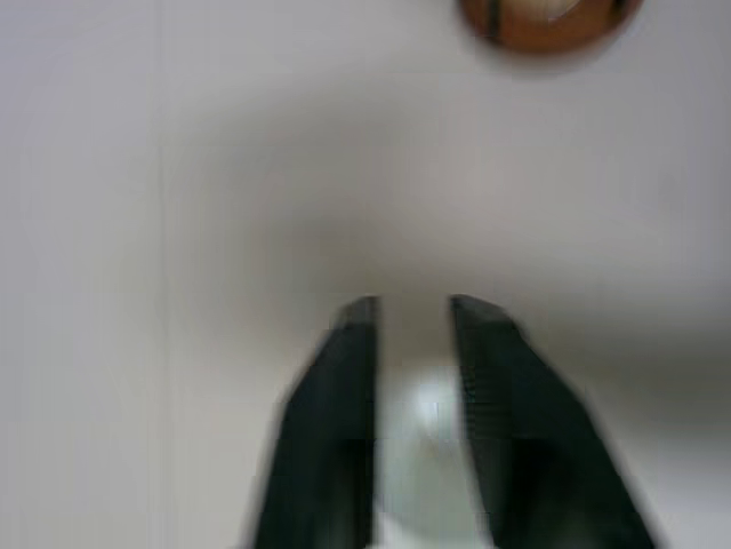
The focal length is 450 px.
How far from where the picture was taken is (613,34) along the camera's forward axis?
0.243 meters

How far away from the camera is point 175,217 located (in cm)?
33.4

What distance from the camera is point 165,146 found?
1.122 ft

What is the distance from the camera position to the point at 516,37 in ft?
0.843

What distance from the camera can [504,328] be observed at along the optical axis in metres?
0.079
